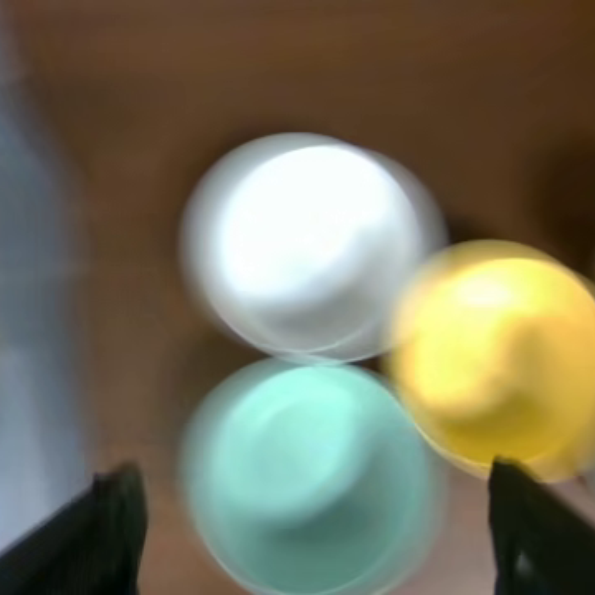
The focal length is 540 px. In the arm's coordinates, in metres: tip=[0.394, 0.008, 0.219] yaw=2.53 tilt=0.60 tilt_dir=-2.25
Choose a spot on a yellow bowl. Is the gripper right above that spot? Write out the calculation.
Yellow bowl: at (513, 372)
Spot straight below the gripper: (286, 419)
Error right in the picture ~ 0.139 m
Error up in the picture ~ 0.029 m
Picture right, in the arm's axes = (cos(yaw), sin(yaw)) = (cos(2.53), sin(2.53)) = (-0.819, 0.574)
Picture up, in the arm's axes = (-sin(yaw), cos(yaw)) = (-0.574, -0.819)
Move = error right * picture right + error up * picture up = 0.139 * (-0.819, 0.574) + 0.029 * (-0.574, -0.819) = (-0.130, 0.056) m
Goal = tip + move = (0.394, 0.008) + (-0.130, 0.056) = (0.264, 0.064) m
Distance to move = sqrt((-0.130)**2 + 0.056**2) = 0.142 m
Lined up (within 0.02 m)? 0.142 >= 0.02, so no
